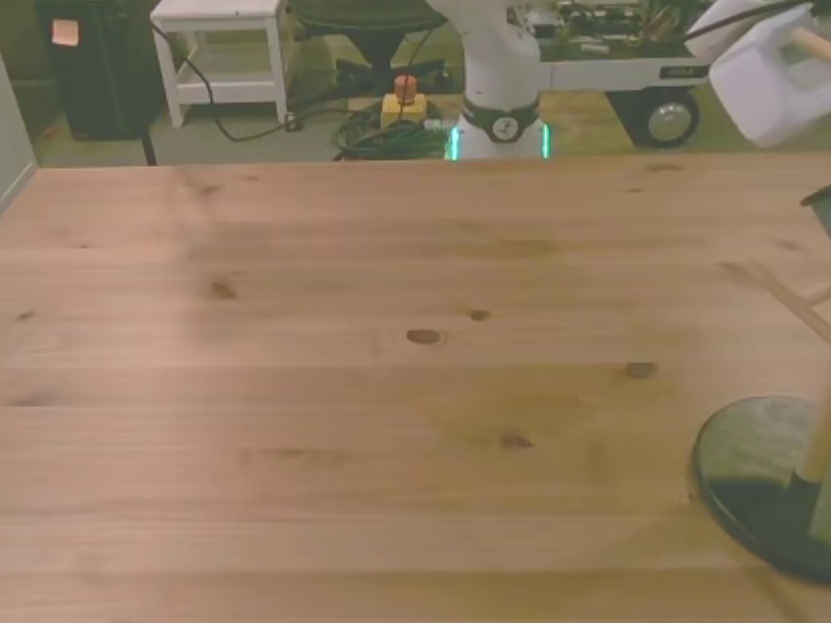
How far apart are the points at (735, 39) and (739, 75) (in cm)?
2.4
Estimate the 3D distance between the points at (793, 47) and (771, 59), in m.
0.028
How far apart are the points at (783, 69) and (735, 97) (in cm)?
3.3
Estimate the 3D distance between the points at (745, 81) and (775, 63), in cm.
2.3
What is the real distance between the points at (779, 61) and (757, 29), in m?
0.026
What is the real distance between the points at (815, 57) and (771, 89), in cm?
5.5
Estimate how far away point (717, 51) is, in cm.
53.4
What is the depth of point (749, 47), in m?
0.507
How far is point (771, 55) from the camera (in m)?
0.515
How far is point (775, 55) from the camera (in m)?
0.517
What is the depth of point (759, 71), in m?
0.503
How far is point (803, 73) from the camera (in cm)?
51.6
